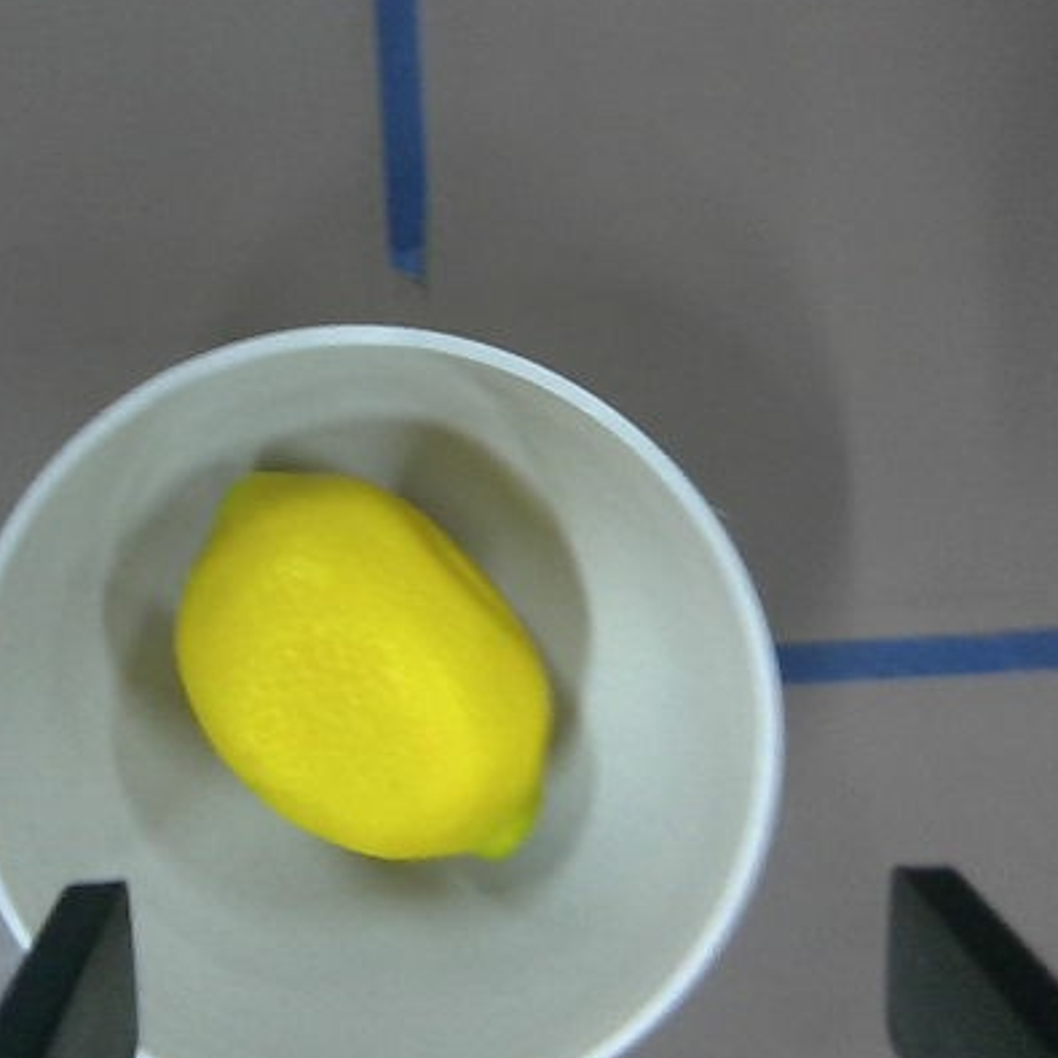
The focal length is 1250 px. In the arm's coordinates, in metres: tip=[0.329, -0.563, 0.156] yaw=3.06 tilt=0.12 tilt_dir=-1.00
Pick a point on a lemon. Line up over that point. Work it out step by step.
Lemon: at (365, 681)
Where the gripper would land: (504, 715)
Offset right in the image ≈ -0.029 m
Offset up in the image ≈ 0.008 m
Image right, in the arm's axes = (cos(yaw), sin(yaw)) = (cos(3.06), sin(3.06)) = (-0.997, 0.082)
Image up, in the arm's axes = (-sin(yaw), cos(yaw)) = (-0.082, -0.997)
Move = offset right * image right + offset up * image up = -0.029 * (-0.997, 0.082) + 0.008 * (-0.082, -0.997) = (0.028, -0.010) m
New position = tip + move = (0.329, -0.563) + (0.028, -0.010) = (0.357, -0.573) m
Length of the move = sqrt(0.028^2 + (-0.010)^2) = 0.030 m
Lined up before moving (within 0.02 m)? 0.030 >= 0.02, so no
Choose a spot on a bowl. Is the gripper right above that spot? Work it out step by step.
Bowl: at (306, 970)
Where the gripper would land: (504, 715)
Offset right in the image ≈ -0.045 m
Offset up in the image ≈ -0.060 m
Image right, in the arm's axes = (cos(yaw), sin(yaw)) = (cos(3.06), sin(3.06)) = (-0.997, 0.082)
Image up, in the arm's axes = (-sin(yaw), cos(yaw)) = (-0.082, -0.997)
Move = offset right * image right + offset up * image up = -0.045 * (-0.997, 0.082) + (-0.060) * (-0.082, -0.997) = (0.050, 0.056) m
New position = tip + move = (0.329, -0.563) + (0.050, 0.056) = (0.379, -0.507) m
Length of the move = sqrt(0.050^2 + 0.056^2) = 0.075 m
Lined up (within 0.02 m)? 0.075 >= 0.02, so no
